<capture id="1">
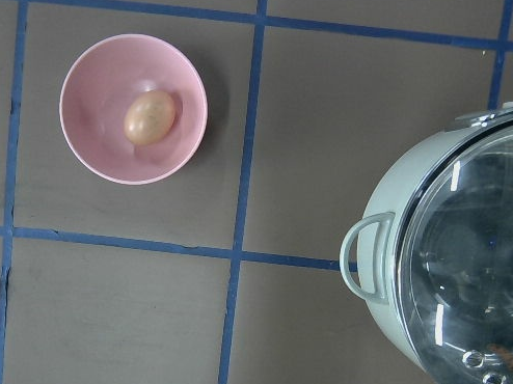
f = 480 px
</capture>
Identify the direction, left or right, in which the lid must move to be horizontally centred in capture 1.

left

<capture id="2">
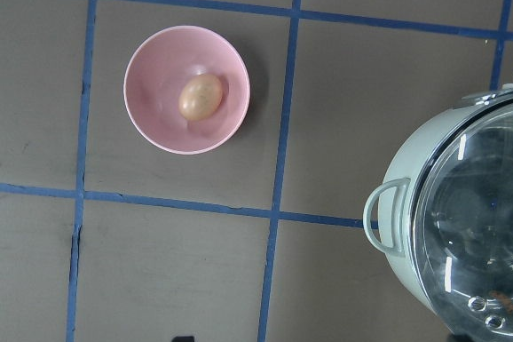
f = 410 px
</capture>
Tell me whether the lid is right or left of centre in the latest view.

right

